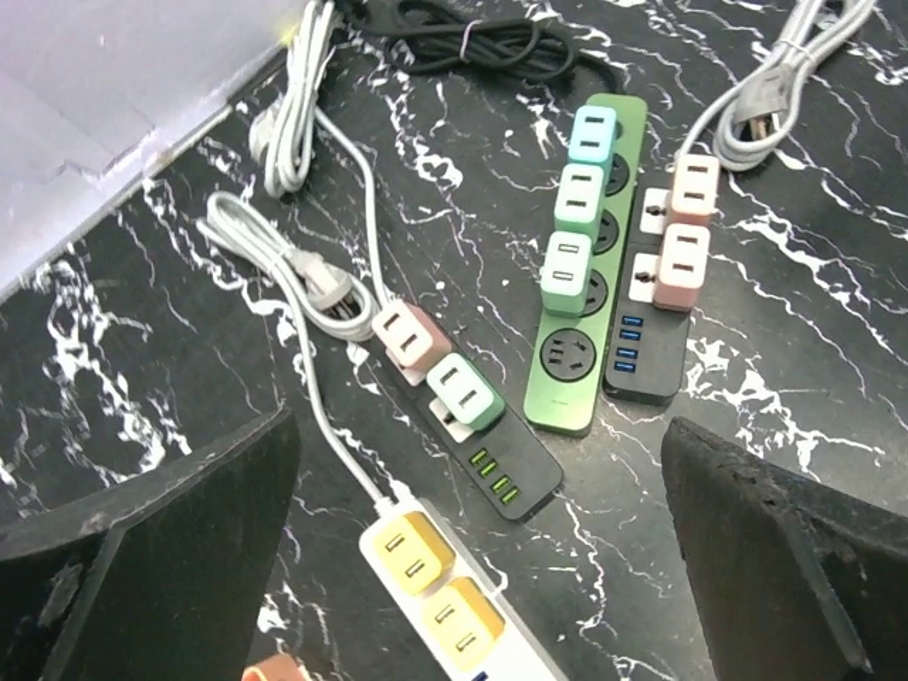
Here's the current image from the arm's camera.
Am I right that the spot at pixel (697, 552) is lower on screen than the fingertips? Yes.
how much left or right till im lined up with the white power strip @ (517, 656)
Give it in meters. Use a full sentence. Measured left/right from the fingertips, the white power strip @ (517, 656) sits 0.021 m to the right.
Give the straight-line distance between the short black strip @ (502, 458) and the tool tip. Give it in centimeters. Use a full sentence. Distance from the claw tips to the short black strip @ (502, 458) is estimated at 24.9 cm.
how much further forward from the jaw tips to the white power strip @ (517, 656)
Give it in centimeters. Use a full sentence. To be level with the white power strip @ (517, 656), the gripper must still advance 0.9 cm.
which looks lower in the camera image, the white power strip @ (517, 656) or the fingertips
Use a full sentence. The white power strip @ (517, 656) is lower in the camera image.
